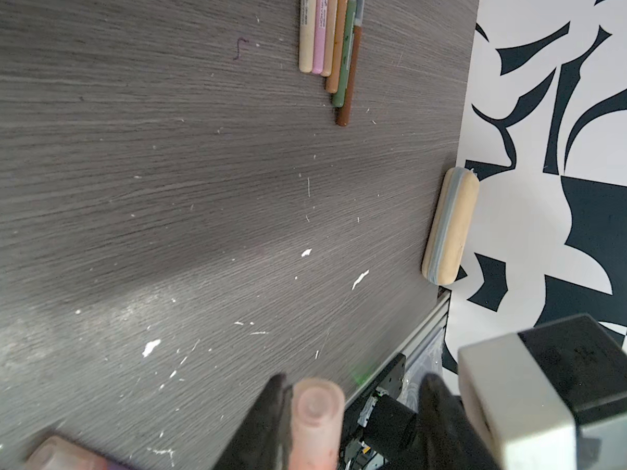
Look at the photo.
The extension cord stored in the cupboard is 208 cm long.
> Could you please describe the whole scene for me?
A dark, wood-grained surface with pale scuffs and specks has a row of pens or markers near the top and a beige rounded block with a grey stripe at the right. Dark gripper fingers at the bottom are around a pinkish cylindrical object, with a white and black boxy object beside them. Along the right is a white surface with bold black shapes.
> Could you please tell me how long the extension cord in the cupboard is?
208 cm
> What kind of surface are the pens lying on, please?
A dark grey-brown wood-grained surface
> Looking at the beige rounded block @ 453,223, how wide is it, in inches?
2.4 in.
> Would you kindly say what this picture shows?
It shows a close view from a gripper over a scuffed wood-grained surface, with several pens, a beige rounded block and a pinkish cylinder between the gripper's fingers.
